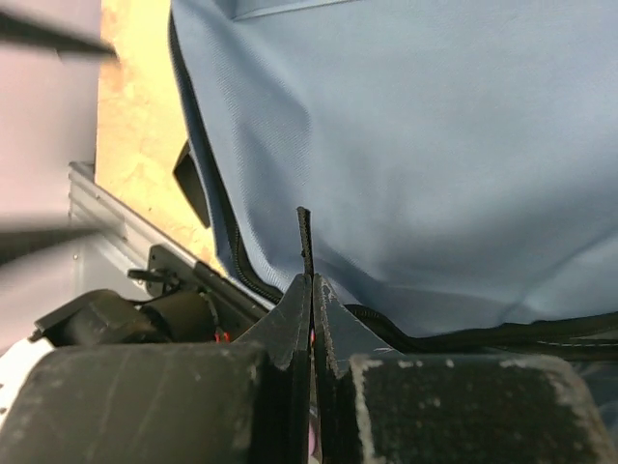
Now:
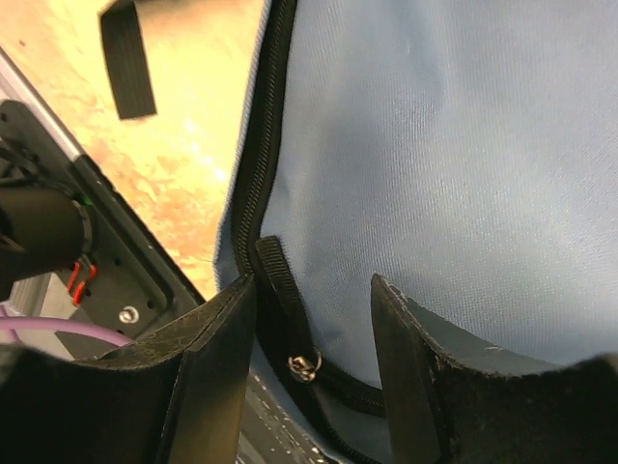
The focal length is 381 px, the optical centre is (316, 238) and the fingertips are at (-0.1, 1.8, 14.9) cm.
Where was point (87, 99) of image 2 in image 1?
[188, 225]
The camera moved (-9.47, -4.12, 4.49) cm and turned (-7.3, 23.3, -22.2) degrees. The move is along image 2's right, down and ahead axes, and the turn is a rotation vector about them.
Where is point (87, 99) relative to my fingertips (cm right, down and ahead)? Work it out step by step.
In image 1: (188, 225)
Lens distortion: small
Without the rotation = (188, 225) rotated by (7.3, -23.3, 22.2) degrees = (5, 69)
Parallax in x = 5 - 87 = -82 px
Pixels from centre = 5 - 316 = -311 px
Depth = (focal length * move right - pixels from centre * move ahead) / parallax = (381 * (-9.47) - (-311) * 4.49) / (-82) = (-3608.07 - (-1396.39)) / (-82) = -2211.68 / (-82) = 27.0 cm
Right of the camera ~ -16.5 cm
Down from the camera ~ -10.0 cm
Offset = (right, down, depth) - fingertips = (-16.5, -10.0, 27.0) - (-0.1, 1.8, 14.9) = (-16.4, -11.8, 12.1) cm
If I closed now, would that point be between the fingertips? no
